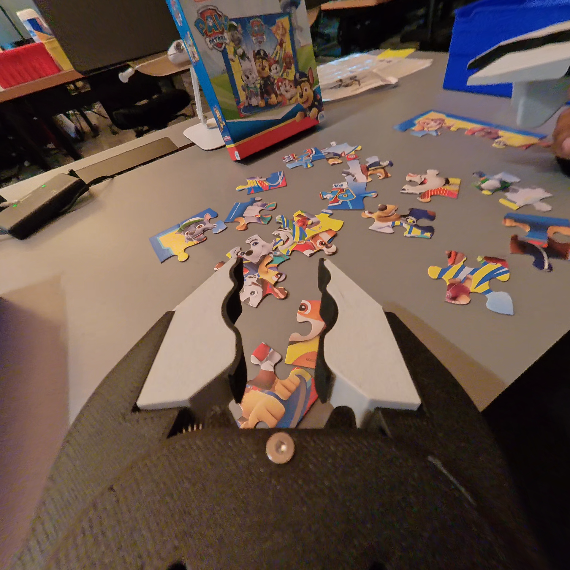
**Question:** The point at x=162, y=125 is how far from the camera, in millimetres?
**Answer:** 1822

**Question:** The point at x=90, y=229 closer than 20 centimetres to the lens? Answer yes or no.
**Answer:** no

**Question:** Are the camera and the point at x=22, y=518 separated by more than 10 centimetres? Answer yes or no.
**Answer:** yes

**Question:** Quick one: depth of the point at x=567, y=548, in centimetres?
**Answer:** 12.1

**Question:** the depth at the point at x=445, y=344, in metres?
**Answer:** 0.170

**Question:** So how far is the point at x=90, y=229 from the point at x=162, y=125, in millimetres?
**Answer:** 1976

